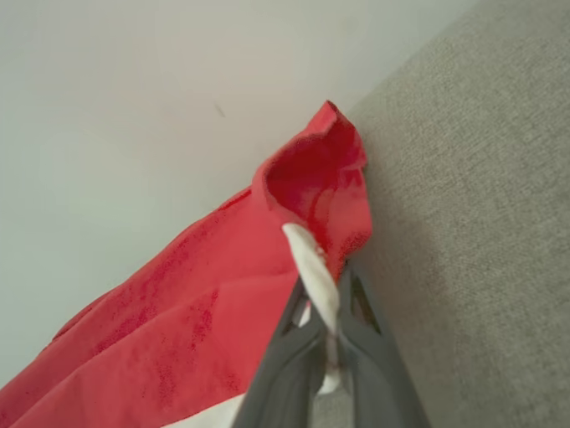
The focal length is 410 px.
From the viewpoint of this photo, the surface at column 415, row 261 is 4.8 inches away.
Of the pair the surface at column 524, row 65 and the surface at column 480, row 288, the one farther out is the surface at column 524, row 65.
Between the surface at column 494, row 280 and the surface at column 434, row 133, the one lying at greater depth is the surface at column 434, row 133.
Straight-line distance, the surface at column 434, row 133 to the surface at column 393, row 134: 1.0 inches.
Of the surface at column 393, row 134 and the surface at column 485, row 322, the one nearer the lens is the surface at column 485, row 322.
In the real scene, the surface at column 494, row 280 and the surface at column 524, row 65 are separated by 2.9 inches, point to point.
